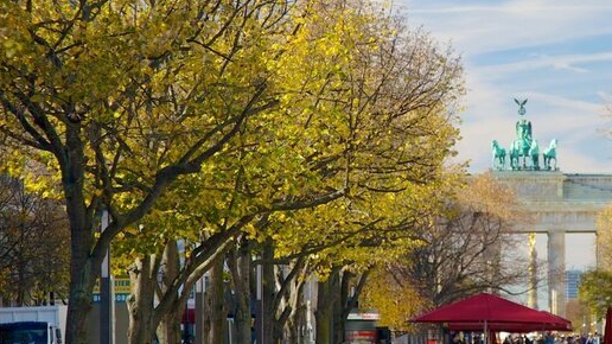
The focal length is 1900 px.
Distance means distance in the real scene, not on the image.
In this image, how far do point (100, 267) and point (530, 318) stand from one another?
2666 centimetres

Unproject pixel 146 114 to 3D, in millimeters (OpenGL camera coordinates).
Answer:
(-2037, 736, -24555)

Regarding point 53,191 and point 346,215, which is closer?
point 53,191

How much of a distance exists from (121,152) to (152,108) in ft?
2.55

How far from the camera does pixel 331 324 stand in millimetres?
53846

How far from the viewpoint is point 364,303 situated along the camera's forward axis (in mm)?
75467

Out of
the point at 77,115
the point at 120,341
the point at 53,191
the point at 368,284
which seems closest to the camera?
the point at 77,115

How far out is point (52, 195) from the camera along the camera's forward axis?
87.2 feet

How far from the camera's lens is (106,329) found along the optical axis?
2414 cm

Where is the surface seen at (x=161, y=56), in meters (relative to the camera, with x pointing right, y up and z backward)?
(-1.60, 1.28, -21.30)

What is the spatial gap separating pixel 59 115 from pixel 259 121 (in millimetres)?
4121

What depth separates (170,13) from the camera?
21539 millimetres

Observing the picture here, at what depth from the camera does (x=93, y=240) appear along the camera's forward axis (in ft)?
76.0

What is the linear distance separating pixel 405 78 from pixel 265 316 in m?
5.58

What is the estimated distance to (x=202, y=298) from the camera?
33.7 m

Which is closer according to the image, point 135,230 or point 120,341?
point 135,230

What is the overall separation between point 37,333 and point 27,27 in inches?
1984

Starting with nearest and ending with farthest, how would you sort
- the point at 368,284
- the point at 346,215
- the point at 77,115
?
the point at 77,115, the point at 346,215, the point at 368,284

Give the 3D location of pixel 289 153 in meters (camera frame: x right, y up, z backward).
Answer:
(-0.22, 0.26, -26.84)

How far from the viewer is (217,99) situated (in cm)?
2337

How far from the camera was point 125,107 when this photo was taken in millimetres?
23124

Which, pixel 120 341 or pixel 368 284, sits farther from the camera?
pixel 368 284

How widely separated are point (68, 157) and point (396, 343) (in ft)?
159
